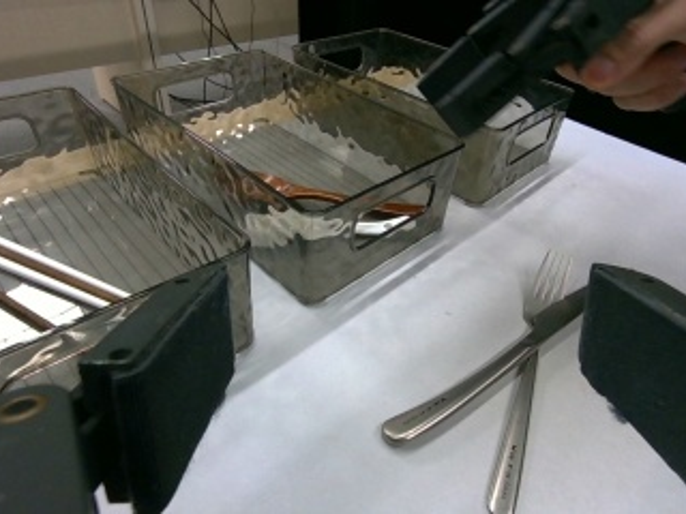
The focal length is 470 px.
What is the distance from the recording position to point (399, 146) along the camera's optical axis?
1.283ft

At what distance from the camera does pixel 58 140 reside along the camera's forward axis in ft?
1.281

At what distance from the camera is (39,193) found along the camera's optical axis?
0.391 meters

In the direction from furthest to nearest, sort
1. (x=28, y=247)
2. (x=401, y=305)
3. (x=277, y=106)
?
(x=277, y=106) → (x=28, y=247) → (x=401, y=305)

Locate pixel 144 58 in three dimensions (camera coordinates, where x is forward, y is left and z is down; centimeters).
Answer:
(153.9, 64.0, -64.3)

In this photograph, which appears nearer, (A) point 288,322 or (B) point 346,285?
(A) point 288,322

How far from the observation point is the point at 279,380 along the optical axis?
26.7 cm

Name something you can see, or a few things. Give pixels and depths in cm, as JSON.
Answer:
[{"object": "fork", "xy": [519, 422], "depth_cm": 24.9}]

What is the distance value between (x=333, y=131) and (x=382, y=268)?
17.0 cm

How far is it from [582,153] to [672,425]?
1.697 ft

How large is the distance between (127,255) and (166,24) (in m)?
1.466

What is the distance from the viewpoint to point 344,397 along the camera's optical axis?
0.261m

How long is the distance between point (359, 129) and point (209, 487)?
30.8 cm

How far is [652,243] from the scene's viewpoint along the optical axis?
1.276ft

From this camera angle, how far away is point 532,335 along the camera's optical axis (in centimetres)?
29.6

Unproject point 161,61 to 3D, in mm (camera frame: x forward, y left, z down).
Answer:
(1576, 599, -652)

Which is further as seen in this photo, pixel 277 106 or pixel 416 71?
pixel 416 71

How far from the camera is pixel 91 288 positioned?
30.2cm
